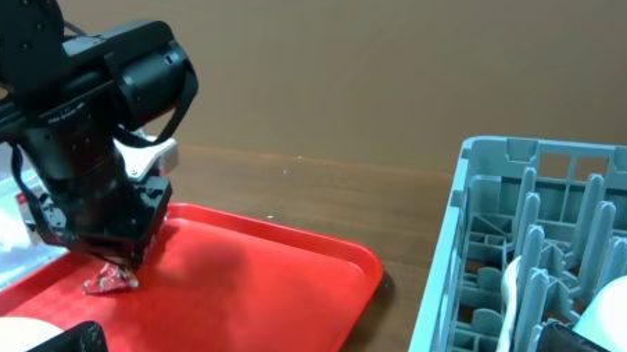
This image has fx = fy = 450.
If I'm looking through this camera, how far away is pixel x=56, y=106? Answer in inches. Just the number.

11.3

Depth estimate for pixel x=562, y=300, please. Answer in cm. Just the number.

34.2

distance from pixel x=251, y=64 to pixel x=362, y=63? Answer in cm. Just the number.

17.1

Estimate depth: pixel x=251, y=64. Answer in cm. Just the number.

67.2

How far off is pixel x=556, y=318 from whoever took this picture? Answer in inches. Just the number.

13.5

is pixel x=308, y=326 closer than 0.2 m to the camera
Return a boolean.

false

